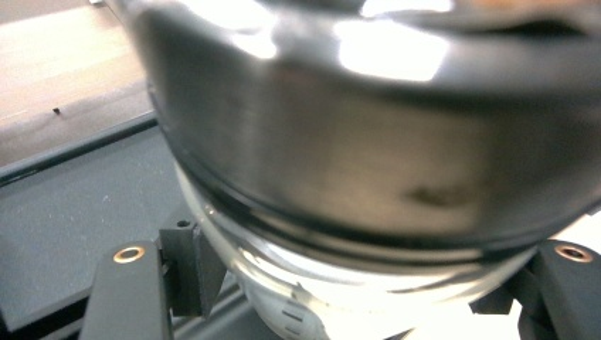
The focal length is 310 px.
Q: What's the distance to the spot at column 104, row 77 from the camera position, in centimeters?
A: 134 centimeters
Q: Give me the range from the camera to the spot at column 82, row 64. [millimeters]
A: 1220 millimeters
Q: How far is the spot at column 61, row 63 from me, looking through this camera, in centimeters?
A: 116 centimeters
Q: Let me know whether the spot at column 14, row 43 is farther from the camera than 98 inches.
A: no
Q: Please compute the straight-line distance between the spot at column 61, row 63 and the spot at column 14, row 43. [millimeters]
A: 141 millimeters
